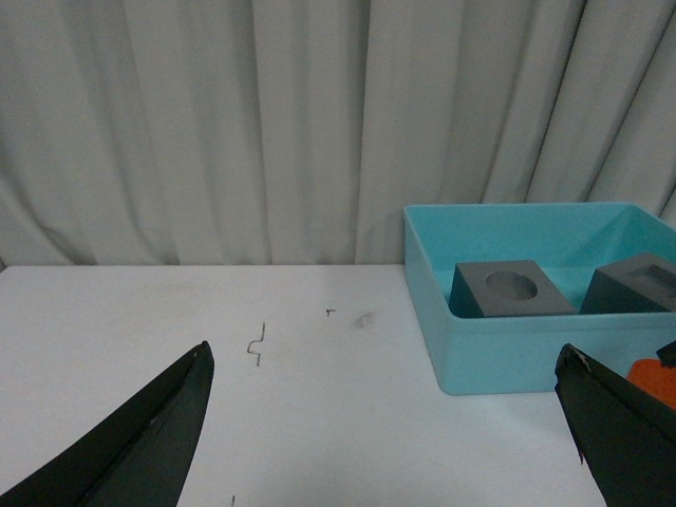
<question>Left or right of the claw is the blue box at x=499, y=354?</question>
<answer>right</answer>
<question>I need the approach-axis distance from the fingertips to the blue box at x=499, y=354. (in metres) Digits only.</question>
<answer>0.205</answer>
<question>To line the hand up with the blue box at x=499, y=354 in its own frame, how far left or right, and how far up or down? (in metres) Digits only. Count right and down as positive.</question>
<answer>0.136, 0.192</answer>
